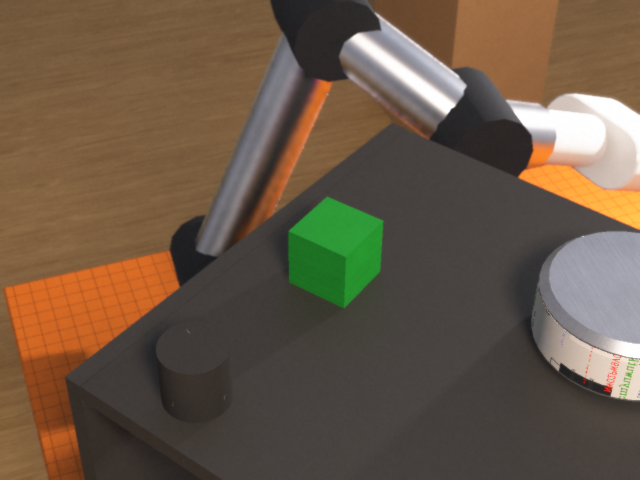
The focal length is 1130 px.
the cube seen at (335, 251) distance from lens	0.53 meters
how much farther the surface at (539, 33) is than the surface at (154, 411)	2.03 meters
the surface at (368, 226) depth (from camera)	0.55 meters
